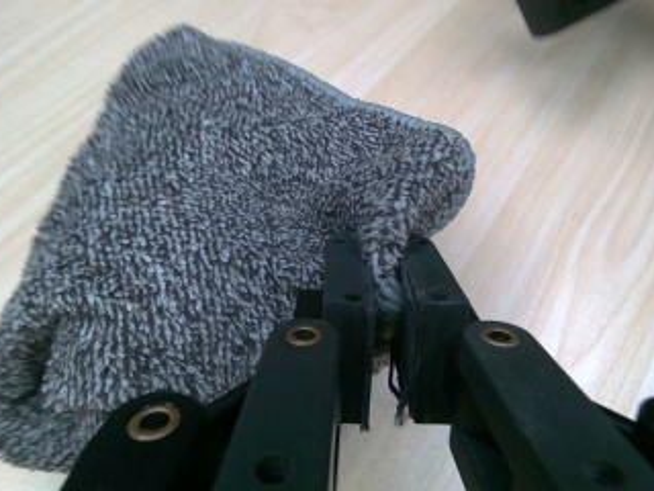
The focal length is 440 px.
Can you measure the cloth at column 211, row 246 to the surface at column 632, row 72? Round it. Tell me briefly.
About 0.23 m, straight-line.

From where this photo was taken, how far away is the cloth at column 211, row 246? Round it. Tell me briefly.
Looks like 0.12 m.

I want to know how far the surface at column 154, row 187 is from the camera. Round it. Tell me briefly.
Roughly 0.13 m from the viewpoint.

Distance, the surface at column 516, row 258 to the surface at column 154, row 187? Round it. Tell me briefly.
About 0.13 m.

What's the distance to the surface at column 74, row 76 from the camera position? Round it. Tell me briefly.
Roughly 0.22 m from the viewpoint.

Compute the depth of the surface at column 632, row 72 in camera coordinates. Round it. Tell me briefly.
Estimated at 0.22 m.

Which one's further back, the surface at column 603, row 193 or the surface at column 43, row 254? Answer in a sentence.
The surface at column 603, row 193 is further away.

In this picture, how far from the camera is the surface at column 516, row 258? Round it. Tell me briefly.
0.16 m from the camera.

